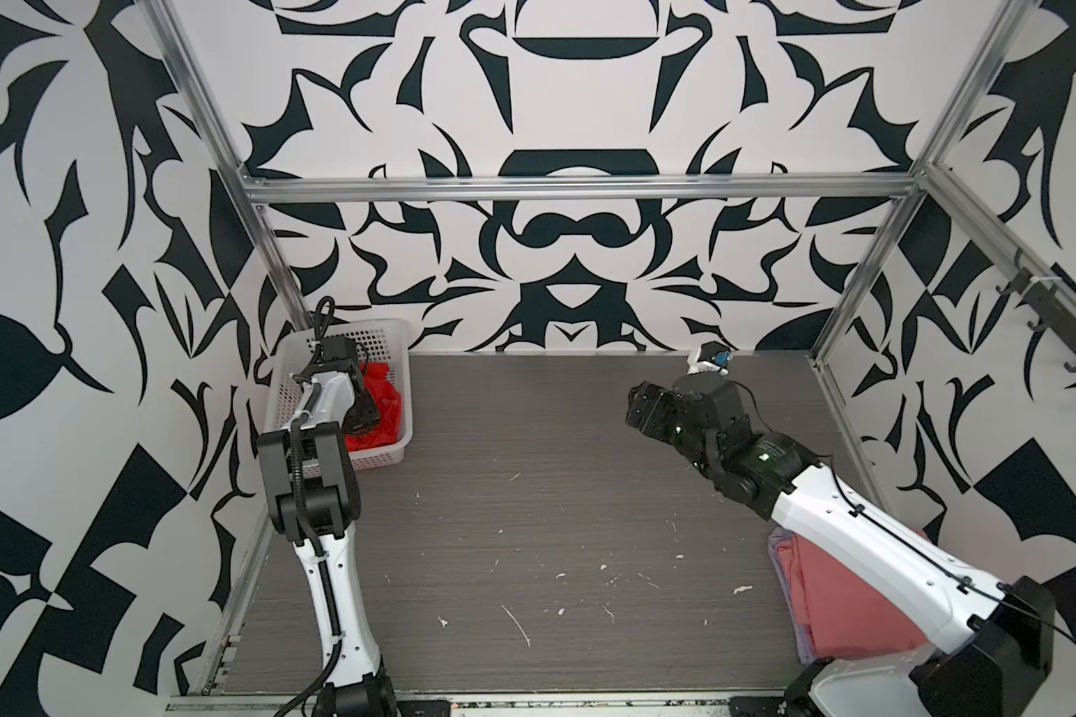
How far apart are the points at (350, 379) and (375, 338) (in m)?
0.376
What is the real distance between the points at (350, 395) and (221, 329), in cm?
31.2
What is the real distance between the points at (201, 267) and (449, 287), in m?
0.445
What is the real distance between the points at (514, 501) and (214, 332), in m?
0.600
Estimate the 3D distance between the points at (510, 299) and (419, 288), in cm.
19.8
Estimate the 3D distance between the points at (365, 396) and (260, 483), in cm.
40.5
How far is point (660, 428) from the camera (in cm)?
69.9
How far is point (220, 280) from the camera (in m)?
0.921
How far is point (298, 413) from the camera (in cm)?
65.6
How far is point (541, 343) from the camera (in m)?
1.268
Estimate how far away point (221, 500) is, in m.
0.915
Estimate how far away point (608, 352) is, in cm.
127.7
